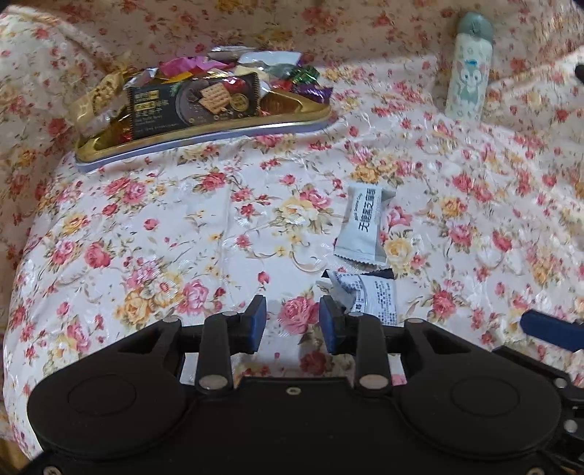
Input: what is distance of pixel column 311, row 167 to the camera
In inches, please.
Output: Its depth is about 10.0 in.
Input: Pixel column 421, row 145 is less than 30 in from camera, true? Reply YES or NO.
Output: YES
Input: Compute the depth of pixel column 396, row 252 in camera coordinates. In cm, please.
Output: Approximately 20.8 cm.
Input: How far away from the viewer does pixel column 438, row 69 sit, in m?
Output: Maybe 0.359 m.
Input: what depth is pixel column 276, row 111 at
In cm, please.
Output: 26.5 cm, roughly.
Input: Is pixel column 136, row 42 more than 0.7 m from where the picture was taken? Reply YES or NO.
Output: NO
